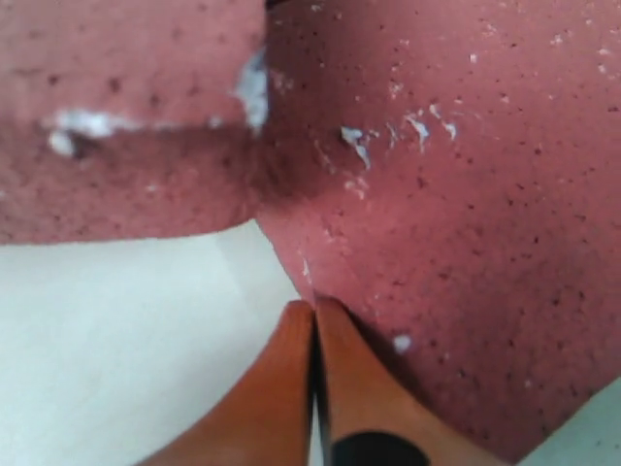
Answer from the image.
Operator: Is the spot at 274,270 less than 40 centimeters from the camera?
(A) No
(B) Yes
Robot: B
Operator: Less than 10 centimeters from the camera: is that where the spot at 252,290 is?
(A) No
(B) Yes
Robot: A
Operator: Give me the depth of the spot at 342,425.
(A) 6.7 centimeters
(B) 13.4 centimeters
Robot: A
Operator: What's the distance to the spot at 301,351 from the camera position?
(A) 5.6 centimeters
(B) 9.0 centimeters
Robot: B
Operator: camera to the spot at 74,381 distance pls
(A) 13.6 centimeters
(B) 24.5 centimeters
Robot: A
Operator: What distance separates the spot at 106,420 from the camera?
(A) 25.4 centimeters
(B) 13.4 centimeters
Robot: B
